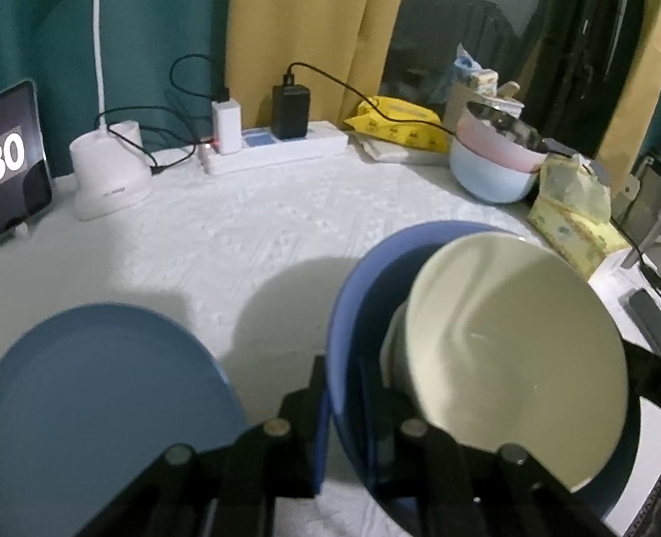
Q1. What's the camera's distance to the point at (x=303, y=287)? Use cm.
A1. 24.7 centimetres

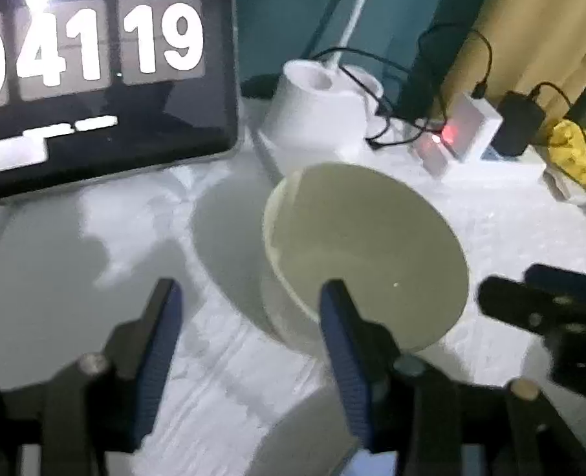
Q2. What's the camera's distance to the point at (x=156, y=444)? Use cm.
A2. 16.5 centimetres

